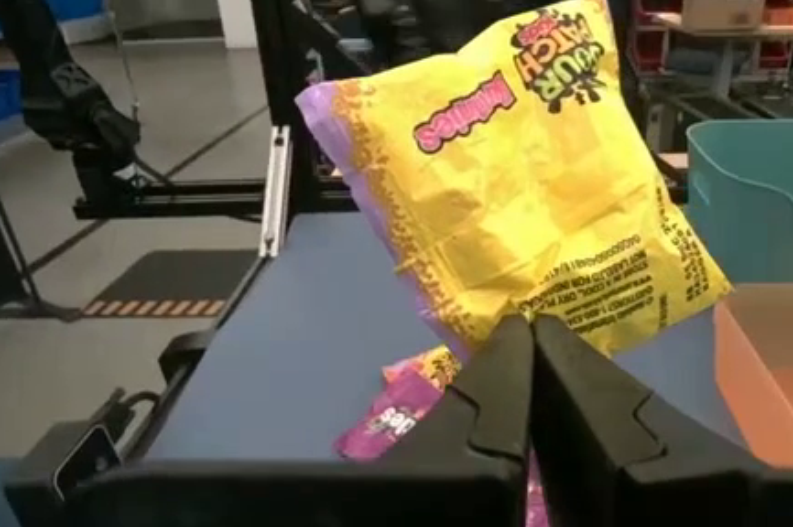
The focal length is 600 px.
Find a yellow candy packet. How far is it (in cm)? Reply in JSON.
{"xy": [521, 176], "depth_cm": 12.0}
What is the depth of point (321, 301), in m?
0.522
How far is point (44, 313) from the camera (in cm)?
198.7
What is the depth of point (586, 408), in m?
0.071
